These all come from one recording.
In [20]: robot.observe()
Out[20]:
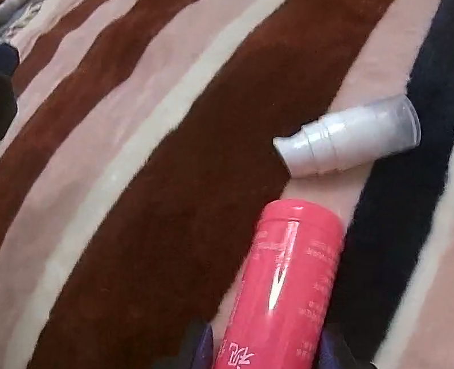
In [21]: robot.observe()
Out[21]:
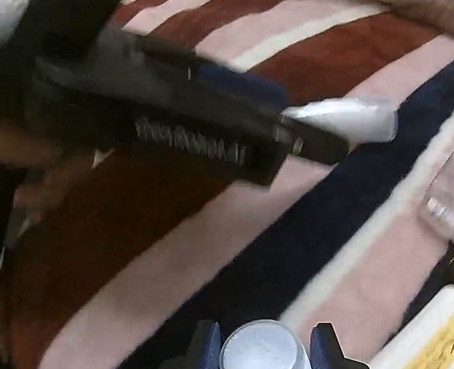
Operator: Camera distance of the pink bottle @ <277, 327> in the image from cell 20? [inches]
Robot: 3.9
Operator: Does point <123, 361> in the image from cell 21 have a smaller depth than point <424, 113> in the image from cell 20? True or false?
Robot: true
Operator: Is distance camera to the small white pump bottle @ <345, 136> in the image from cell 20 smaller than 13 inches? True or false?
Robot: true
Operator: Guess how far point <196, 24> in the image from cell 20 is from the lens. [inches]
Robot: 9.8
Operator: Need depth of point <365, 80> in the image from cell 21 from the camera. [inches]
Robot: 9.1
